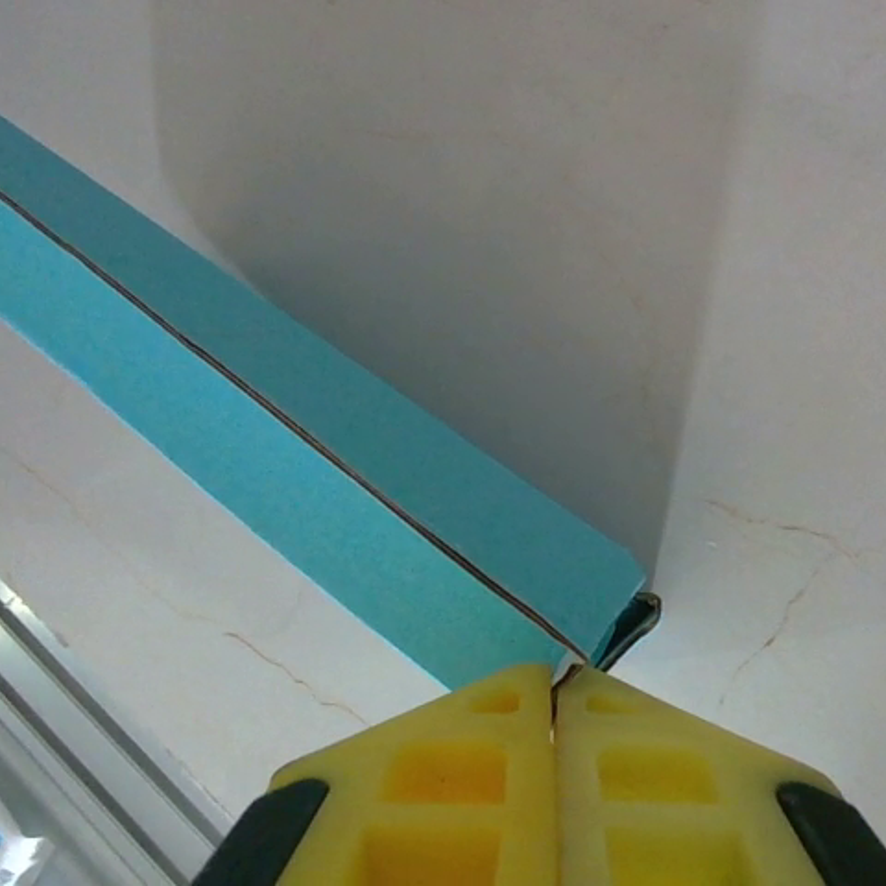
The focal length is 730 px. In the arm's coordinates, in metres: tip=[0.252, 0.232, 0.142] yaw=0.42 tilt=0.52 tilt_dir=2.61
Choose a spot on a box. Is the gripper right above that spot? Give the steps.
Box: pixel (442, 549)
Where the gripper would land: (687, 535)
Error right in the image ~ -0.015 m
Error up in the image ~ 0.020 m
Image right, in the arm's axes = (cos(yaw), sin(yaw)) = (cos(0.42), sin(0.42)) = (0.913, 0.408)
Image up, in the arm's axes = (-sin(yaw), cos(yaw)) = (-0.408, 0.913)
Move = error right * image right + error up * image up = -0.015 * (0.913, 0.408) + 0.020 * (-0.408, 0.913) = (-0.022, 0.012) m
Goal = tip + move = (0.252, 0.232) + (-0.022, 0.012) = (0.230, 0.244) m
Length of the move = sqrt((-0.022)**2 + 0.012**2) = 0.025 m
Lined up (within 0.02 m)? 0.025 >= 0.02, so no
